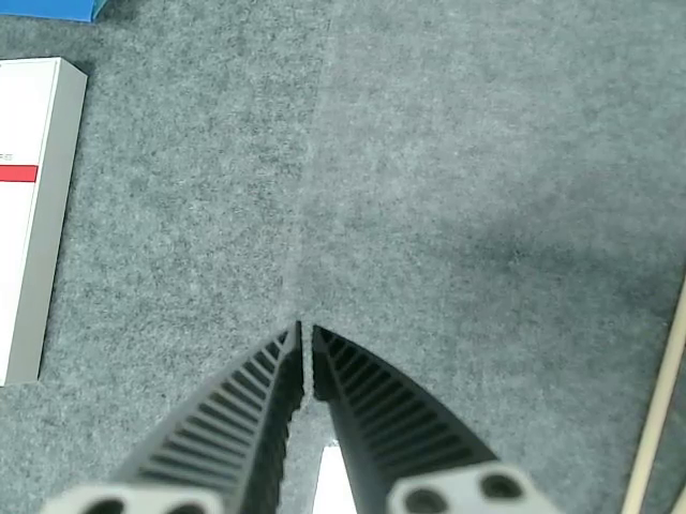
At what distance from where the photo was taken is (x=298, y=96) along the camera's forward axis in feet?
0.853

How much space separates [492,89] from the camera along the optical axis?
0.769 ft

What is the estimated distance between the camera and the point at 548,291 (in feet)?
0.712

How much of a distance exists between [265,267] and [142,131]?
0.113 metres

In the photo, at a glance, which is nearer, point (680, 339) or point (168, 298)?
point (680, 339)

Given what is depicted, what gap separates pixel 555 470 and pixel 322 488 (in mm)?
105

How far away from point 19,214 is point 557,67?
29.0 centimetres

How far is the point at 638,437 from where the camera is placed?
0.202 m

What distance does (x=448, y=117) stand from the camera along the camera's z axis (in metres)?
0.238

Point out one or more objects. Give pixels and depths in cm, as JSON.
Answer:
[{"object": "white box", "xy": [27, 214], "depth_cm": 26.7}]

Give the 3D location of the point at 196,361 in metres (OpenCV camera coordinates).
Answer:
(-0.076, 0.054, 0.255)

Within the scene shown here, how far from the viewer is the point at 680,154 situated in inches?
8.30

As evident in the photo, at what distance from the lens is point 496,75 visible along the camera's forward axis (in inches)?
9.25

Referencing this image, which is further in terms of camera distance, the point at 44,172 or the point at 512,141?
the point at 44,172

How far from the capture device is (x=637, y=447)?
201mm

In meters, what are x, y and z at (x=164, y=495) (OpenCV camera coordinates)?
(-0.026, 0.035, 0.071)

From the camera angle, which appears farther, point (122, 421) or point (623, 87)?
point (122, 421)

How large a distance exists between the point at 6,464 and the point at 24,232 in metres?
0.133
